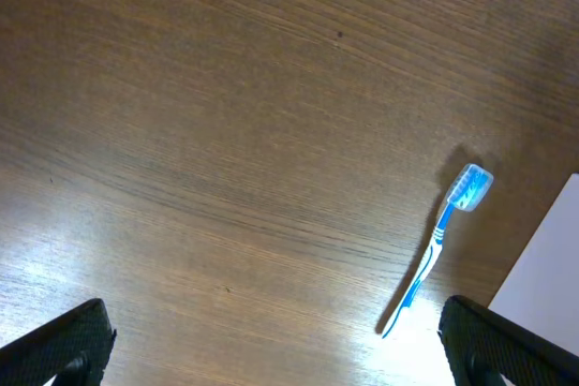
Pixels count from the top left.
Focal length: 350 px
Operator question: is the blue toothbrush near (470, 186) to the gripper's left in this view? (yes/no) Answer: no
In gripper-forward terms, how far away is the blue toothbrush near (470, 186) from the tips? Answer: 0.181m
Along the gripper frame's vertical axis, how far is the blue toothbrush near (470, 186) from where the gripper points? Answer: down 0.044m
